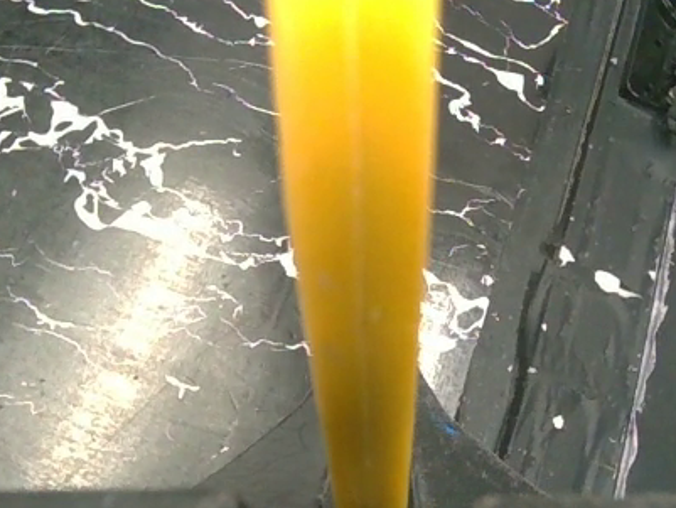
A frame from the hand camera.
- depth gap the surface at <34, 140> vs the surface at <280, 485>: 295 millimeters
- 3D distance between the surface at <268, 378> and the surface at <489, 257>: 141 millimeters
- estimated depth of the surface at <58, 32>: 402 millimeters
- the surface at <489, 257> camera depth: 404 millimeters
